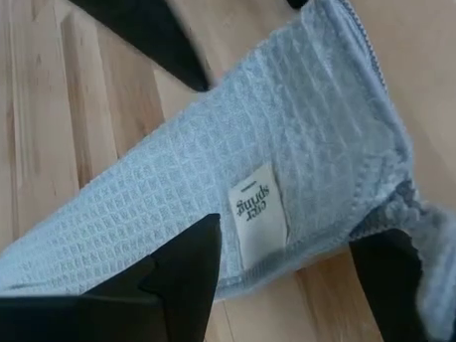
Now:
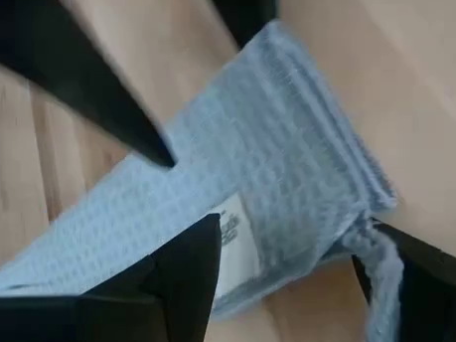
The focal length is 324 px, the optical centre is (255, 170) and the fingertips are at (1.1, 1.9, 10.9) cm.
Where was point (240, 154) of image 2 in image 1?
[282, 122]
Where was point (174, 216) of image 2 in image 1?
[208, 185]
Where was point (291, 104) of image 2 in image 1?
[338, 66]
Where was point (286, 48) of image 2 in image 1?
[339, 7]
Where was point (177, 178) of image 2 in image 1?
[213, 146]
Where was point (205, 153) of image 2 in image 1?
[245, 121]
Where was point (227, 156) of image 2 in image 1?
[267, 124]
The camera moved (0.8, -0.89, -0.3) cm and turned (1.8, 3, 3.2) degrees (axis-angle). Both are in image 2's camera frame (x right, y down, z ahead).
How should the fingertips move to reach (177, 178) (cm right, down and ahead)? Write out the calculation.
Match in image 1: (213, 146)
Lens distortion: small
Corrected for the turn = (213, 146) rotated by (-1.8, -3, -3.2) degrees = (195, 159)
Parallax in y = 159 - 178 = -19 px
Pixels from centre = 159 - 170 = -11 px
Depth = (focal length * move down - pixels from centre * move ahead) / parallax = (324 * (-0.89) - (-11) * (-0.3)) / (-19) = (-288.36 - 3.3) / (-19) = -291.66 / (-19) = 15.4 cm
Right of the camera = (x - centre x) * depth / focal length = (177 - 255) * 15.4 / 324 = -3.7 cm
Down from the camera = (y - centre y) * depth / focal length = (178 - 170) * 15.4 / 324 = 0.4 cm
Offset = (right, down, depth) - fingertips = (-3.7, 0.4, 15.4) - (1.1, 1.9, 10.9) = (-4.8, -1.5, 4.5) cm
Between the fingers? no
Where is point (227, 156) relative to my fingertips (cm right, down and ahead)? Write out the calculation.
Match in image 1: (267, 124)
Lens distortion: small
Corrected for the turn = (267, 124) rotated by (-1.8, -3, -3.2) degrees = (248, 134)
Parallax in y = 134 - 156 = -22 px
Pixels from centre = 134 - 170 = -36 px
Depth = (focal length * move down - pixels from centre * move ahead) / parallax = (324 * (-0.89) - (-36) * (-0.3)) / (-22) = (-288.36 - 10.8) / (-22) = -299.16 / (-22) = 13.6 cm
Right of the camera = (x - centre x) * depth / focal length = (227 - 255) * 13.6 / 324 = -1.2 cm
Down from the camera = (y - centre y) * depth / focal length = (156 - 170) * 13.6 / 324 = -0.6 cm
Offset = (right, down, depth) - fingertips = (-1.2, -0.6, 13.6) - (1.1, 1.9, 10.9) = (-2.3, -2.5, 2.7) cm
Between the fingers? no
